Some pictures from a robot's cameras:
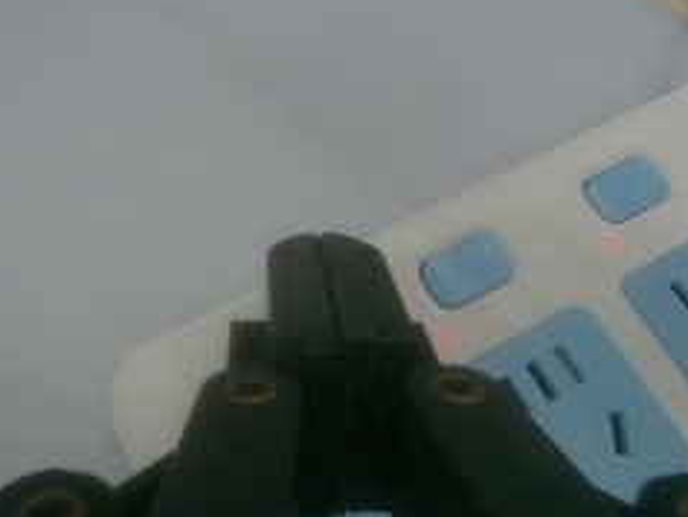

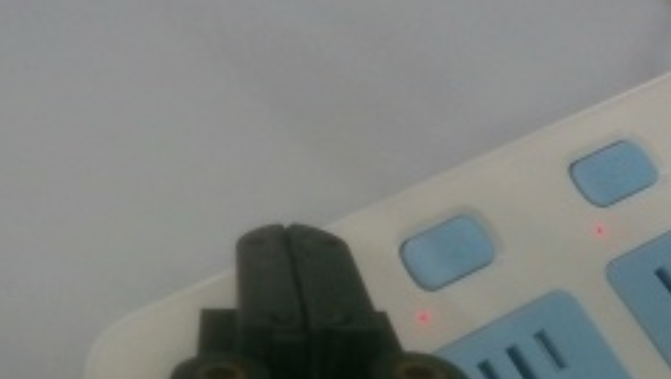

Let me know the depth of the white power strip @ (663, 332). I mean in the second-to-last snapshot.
Around 13 cm.
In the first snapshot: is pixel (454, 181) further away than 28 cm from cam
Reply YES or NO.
NO
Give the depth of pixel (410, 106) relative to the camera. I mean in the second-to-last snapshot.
The camera is 19 cm from pixel (410, 106).
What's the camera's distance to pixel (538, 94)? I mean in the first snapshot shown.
Maybe 19 cm.
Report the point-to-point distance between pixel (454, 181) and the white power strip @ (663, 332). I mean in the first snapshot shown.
Estimated: 7 cm.
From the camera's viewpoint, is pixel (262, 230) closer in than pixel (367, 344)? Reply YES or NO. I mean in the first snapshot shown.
NO
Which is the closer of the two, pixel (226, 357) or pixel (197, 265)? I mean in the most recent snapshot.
Pixel (226, 357) is the nearer one.
